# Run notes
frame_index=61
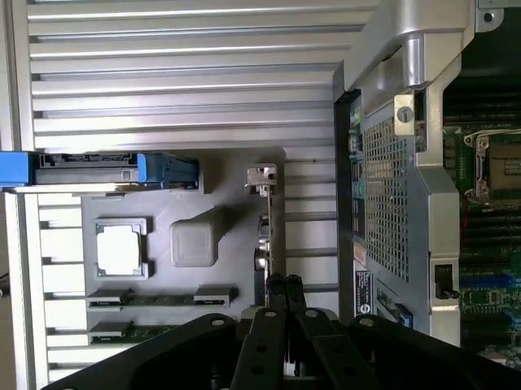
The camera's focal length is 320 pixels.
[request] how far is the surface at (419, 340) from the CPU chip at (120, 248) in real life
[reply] 30.1 centimetres
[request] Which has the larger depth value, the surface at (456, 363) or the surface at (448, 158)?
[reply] the surface at (448, 158)
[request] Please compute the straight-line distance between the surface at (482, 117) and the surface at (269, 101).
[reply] 21.7 centimetres
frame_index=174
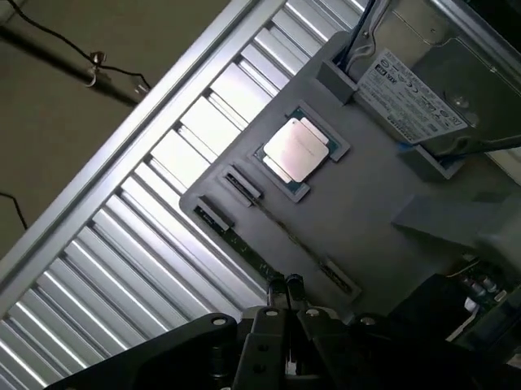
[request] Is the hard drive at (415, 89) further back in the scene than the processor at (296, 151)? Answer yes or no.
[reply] no
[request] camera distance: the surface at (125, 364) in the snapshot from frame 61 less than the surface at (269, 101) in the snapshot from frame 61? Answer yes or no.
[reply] yes
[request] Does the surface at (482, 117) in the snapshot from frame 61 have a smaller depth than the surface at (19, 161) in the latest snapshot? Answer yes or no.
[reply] yes
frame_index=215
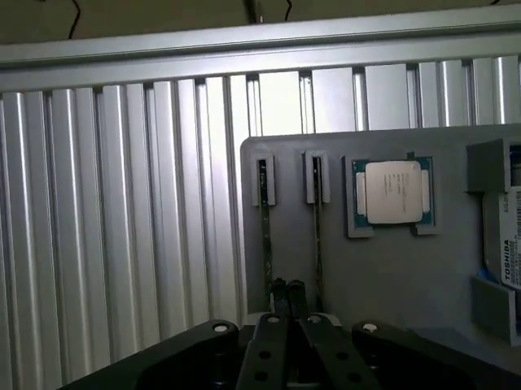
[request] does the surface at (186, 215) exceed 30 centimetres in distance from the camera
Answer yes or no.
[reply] no
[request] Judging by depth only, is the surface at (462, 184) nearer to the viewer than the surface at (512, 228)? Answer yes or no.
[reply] no
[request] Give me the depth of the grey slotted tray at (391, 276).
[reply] 22.6 centimetres
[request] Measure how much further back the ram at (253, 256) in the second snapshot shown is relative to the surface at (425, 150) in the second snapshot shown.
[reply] 3.5 centimetres
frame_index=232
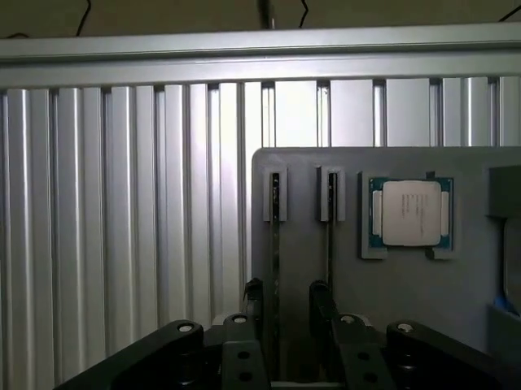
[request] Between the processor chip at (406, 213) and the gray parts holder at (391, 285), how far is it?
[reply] 5.1 centimetres
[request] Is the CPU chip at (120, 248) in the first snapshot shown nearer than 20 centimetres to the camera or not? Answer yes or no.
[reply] no
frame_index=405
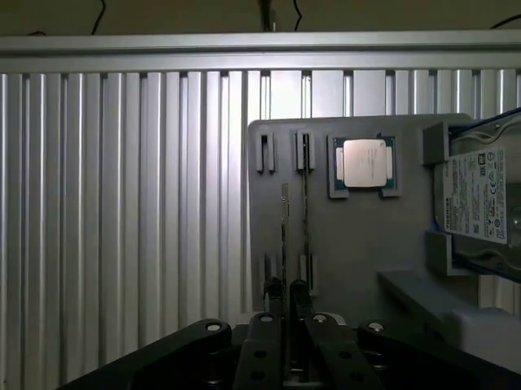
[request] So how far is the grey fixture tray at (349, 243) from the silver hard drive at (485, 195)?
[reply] 11.5 centimetres
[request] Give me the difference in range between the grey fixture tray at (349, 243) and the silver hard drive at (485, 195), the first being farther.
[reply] 8.2 centimetres
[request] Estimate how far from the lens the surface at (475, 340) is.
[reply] 15.7 centimetres
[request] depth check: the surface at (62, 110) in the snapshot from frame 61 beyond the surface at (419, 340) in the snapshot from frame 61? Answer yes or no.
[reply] yes
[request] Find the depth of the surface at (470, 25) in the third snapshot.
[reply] 22.6 centimetres
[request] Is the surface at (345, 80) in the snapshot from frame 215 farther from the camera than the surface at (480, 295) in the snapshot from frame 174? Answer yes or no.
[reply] yes
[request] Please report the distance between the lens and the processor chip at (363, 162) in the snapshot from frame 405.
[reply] 28.2 centimetres
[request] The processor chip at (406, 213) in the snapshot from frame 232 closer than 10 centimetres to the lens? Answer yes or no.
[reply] no
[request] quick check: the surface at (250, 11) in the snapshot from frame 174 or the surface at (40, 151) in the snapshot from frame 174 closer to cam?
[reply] the surface at (250, 11) in the snapshot from frame 174
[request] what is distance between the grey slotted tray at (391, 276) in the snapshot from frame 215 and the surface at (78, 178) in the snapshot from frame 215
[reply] 24.4 centimetres
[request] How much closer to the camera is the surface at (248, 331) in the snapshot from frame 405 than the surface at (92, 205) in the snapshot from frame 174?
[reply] 18.5 centimetres
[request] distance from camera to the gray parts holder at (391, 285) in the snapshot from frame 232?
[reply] 21.6 centimetres
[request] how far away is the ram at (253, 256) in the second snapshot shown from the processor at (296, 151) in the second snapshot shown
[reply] 9.3 centimetres
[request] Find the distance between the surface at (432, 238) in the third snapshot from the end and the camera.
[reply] 22.4 centimetres
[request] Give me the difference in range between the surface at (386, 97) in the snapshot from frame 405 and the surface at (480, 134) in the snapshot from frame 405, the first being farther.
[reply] 8.2 centimetres
